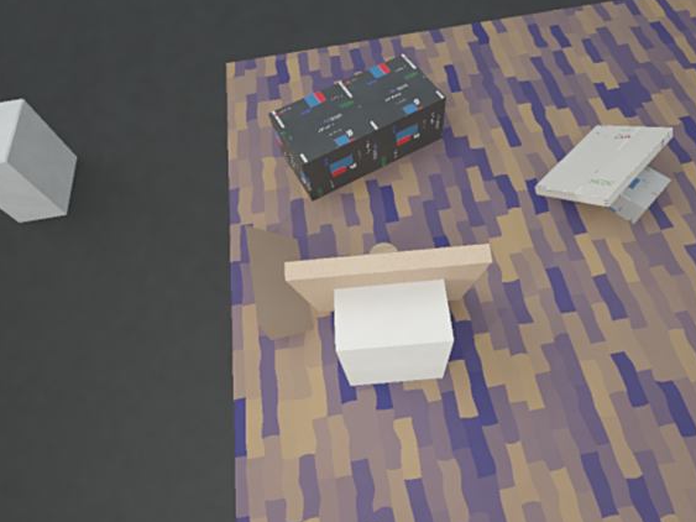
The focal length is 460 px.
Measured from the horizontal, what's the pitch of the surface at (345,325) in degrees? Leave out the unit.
0
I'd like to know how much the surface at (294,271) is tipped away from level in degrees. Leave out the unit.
14
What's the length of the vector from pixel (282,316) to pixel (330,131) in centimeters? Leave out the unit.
24.1
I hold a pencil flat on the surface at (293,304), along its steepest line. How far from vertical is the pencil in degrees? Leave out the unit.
43
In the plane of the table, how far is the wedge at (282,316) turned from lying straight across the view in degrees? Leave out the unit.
78
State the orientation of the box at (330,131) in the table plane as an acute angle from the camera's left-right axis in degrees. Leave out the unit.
28
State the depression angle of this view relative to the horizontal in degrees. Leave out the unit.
61
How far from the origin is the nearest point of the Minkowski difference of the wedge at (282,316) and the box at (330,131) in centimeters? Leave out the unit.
6.1
